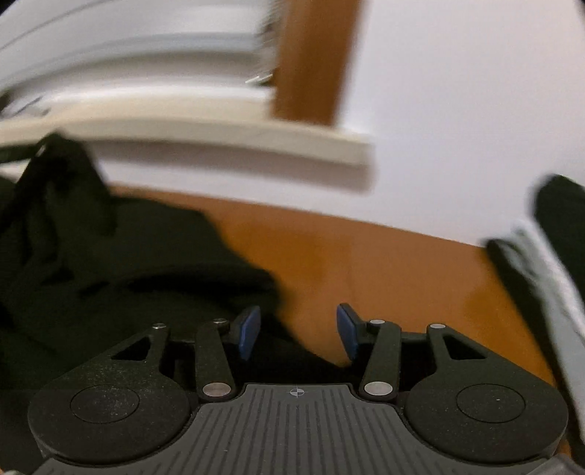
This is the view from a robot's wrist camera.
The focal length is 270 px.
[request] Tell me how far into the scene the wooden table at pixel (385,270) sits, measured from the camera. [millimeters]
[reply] approximately 289 mm
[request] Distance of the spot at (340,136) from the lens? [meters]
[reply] approximately 0.257 m
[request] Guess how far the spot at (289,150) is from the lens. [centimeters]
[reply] approximately 25.6 cm
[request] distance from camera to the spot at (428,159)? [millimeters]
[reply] approximately 265 mm
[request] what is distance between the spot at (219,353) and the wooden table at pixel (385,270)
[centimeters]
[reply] approximately 24.8 cm
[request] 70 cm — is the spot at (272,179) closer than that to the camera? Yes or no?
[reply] yes
